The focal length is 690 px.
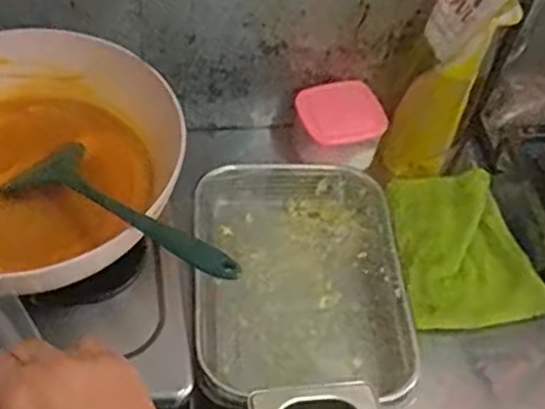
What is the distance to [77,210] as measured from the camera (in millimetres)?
628

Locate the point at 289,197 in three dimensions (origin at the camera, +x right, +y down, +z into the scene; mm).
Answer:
(16, -6, 841)

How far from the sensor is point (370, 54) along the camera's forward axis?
0.879 m

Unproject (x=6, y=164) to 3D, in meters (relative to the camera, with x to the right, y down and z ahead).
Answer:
(-0.261, -0.041, 0.649)

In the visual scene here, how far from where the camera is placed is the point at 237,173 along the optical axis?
2.576 feet

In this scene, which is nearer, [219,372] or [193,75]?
[219,372]

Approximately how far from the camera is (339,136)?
0.860 m

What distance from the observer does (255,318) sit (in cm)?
74.8

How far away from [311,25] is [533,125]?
11.94 inches

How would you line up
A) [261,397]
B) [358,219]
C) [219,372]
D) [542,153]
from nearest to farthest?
[261,397], [219,372], [358,219], [542,153]

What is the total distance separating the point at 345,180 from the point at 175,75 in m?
0.238

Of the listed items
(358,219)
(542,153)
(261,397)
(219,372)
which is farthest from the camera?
(542,153)

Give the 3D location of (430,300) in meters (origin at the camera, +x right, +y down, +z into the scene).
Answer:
(0.162, 0.104, 0.779)

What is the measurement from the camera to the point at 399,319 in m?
0.710

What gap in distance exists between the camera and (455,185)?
0.851 meters

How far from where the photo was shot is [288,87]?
894mm

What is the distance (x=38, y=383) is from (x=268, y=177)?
1.700 ft

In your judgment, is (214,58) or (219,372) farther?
(214,58)

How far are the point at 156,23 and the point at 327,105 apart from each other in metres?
0.227

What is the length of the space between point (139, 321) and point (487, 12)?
0.457 meters

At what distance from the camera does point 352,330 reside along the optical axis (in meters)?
0.747

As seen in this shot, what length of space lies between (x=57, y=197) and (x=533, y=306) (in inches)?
19.95

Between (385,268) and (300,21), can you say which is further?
(300,21)
